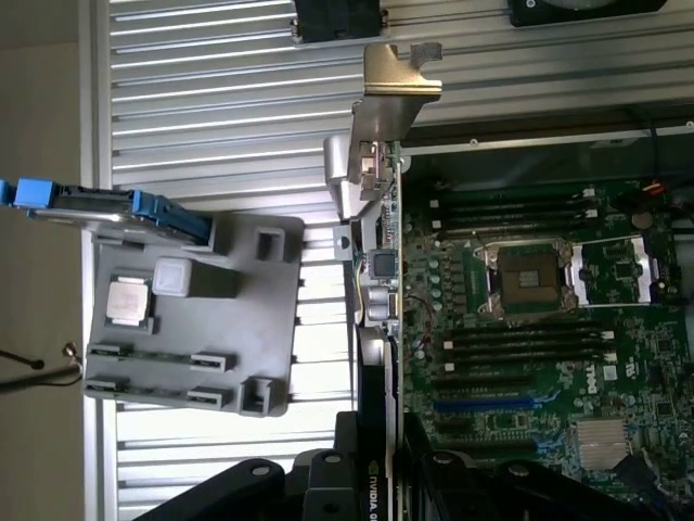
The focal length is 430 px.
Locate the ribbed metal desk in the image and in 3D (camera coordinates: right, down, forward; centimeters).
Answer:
(216, 98), at (-14.5, -18.7, 47.4)

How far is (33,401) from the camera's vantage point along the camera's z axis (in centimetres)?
139.2

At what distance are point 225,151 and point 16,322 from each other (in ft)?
4.646

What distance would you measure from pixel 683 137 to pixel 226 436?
0.467 meters

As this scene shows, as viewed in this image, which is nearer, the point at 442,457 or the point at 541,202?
the point at 442,457

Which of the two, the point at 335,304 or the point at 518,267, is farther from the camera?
the point at 335,304

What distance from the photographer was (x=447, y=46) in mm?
464

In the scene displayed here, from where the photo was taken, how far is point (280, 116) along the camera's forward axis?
0.468 metres

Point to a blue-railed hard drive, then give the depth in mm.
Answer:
(108, 203), 307 mm

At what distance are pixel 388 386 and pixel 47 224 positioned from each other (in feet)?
5.603

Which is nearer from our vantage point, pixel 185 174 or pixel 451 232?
pixel 451 232

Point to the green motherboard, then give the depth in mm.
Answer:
(564,369), 406 mm

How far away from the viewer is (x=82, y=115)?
48.3cm

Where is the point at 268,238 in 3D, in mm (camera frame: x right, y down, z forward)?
(-78, -27, 429)

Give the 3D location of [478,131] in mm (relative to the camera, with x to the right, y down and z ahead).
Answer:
(87, -88, 279)

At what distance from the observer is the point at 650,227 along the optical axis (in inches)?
16.19

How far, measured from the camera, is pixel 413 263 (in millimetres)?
425

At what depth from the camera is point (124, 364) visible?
1.458 feet

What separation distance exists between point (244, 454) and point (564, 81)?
1.699ft

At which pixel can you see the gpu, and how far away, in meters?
(381,266), 0.131 meters

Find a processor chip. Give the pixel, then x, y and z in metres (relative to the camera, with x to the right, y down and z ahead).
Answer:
[127, 300], at (-0.227, 0.036, 0.441)

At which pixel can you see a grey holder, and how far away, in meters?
(234, 358), 0.444 meters

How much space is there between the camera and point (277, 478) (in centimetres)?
9.2
